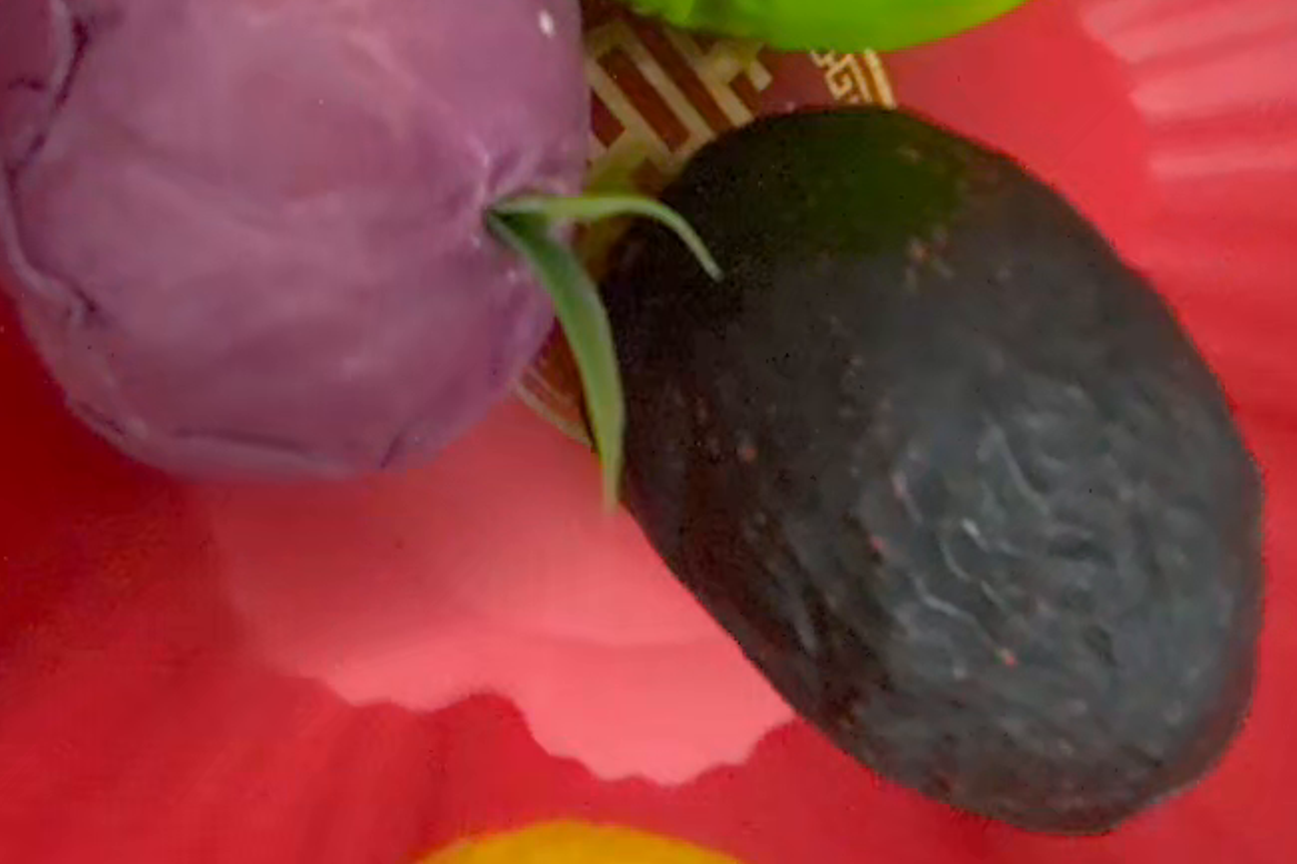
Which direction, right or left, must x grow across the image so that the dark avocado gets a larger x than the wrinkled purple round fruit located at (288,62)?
right
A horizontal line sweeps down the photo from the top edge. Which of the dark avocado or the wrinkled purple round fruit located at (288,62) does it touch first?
the wrinkled purple round fruit
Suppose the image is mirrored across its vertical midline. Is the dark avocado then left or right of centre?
left
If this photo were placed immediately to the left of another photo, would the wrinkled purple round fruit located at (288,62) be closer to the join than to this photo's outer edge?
no
